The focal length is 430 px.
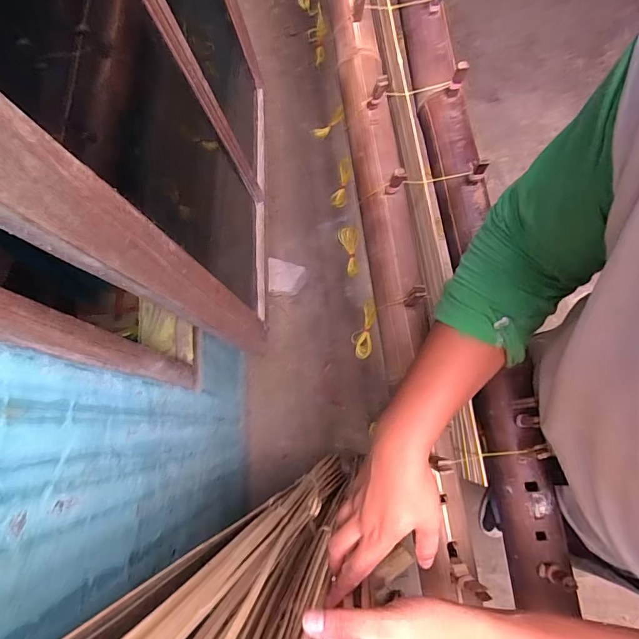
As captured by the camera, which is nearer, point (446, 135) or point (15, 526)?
point (15, 526)

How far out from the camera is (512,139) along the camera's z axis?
63.63 inches

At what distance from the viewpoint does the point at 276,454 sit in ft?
4.43

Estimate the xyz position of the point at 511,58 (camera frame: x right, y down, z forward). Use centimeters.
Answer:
(75.6, -102.6, 169.3)

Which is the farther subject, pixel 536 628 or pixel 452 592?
pixel 452 592

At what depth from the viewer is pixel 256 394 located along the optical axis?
1.36m

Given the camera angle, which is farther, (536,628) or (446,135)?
(446,135)

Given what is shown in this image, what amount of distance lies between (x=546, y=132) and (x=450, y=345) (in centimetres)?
157.6

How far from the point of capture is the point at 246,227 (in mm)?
1291

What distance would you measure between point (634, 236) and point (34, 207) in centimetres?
33.7

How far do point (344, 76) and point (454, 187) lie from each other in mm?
249

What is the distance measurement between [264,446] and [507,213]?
113.2 centimetres

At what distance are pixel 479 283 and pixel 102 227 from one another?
32.0 centimetres

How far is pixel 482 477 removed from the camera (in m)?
0.51

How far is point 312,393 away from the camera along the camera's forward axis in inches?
54.98

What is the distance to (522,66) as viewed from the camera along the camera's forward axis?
168.9 cm

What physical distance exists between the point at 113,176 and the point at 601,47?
1.87m

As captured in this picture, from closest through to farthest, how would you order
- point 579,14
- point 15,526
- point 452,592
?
point 15,526, point 452,592, point 579,14

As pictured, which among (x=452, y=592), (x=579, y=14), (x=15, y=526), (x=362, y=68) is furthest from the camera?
(x=579, y=14)

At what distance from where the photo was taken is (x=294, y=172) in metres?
1.53

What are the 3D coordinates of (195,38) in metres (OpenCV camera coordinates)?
(-0.253, -0.572, 0.877)

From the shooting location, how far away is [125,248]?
0.34 metres

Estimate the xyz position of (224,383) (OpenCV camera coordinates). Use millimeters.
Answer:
(-228, 154, 1037)
